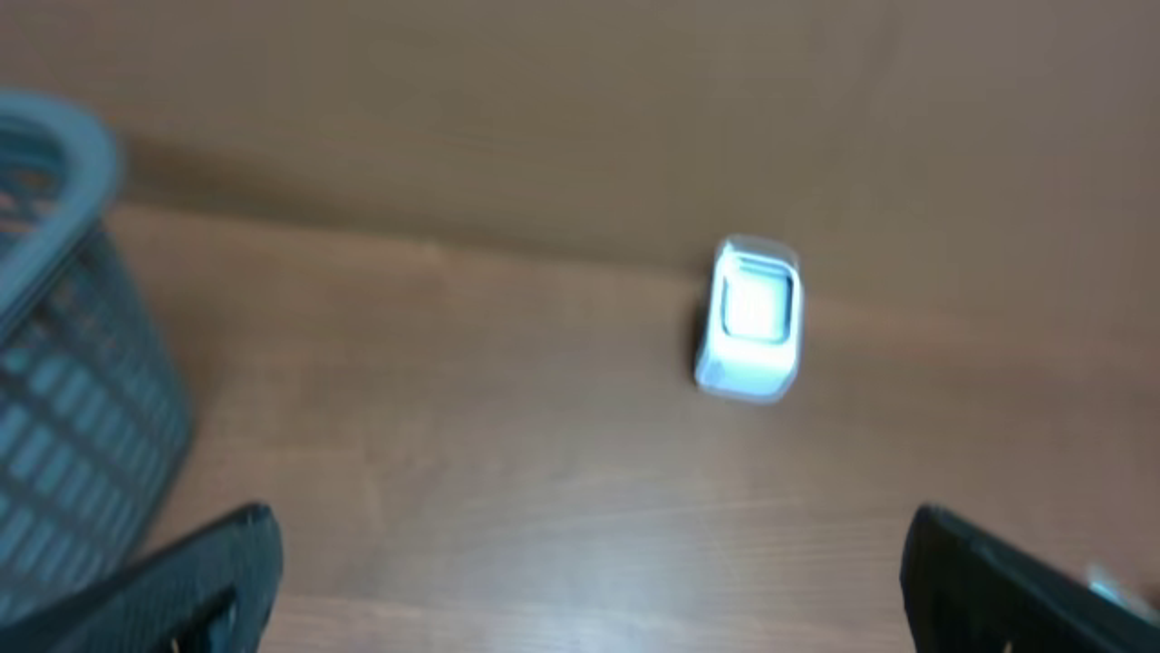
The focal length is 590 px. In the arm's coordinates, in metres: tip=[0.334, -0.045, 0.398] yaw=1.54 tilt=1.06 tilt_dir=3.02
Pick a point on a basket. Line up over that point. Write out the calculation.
Basket: pixel (95, 409)
Going straight down, the gripper lands: below the image
Offset right in the image ≈ -0.245 m
Offset up in the image ≈ 0.123 m
Image right, in the arm's axes = (cos(yaw), sin(yaw)) = (cos(1.54), sin(1.54)) = (0.031, 1.000)
Image up, in the arm's axes = (-sin(yaw), cos(yaw)) = (-1.000, 0.031)
Move = offset right × image right + offset up × image up = -0.245 × (0.031, 1.000) + 0.123 × (-1.000, 0.031) = (-0.131, -0.241) m
Target = tip + move = (0.334, -0.045) + (-0.131, -0.241) = (0.203, -0.286) m
Distance to move = √((-0.131)² + (-0.241)²) = 0.274 m
Lined up already (within 0.02 m)? 0.274 ≥ 0.02, so no
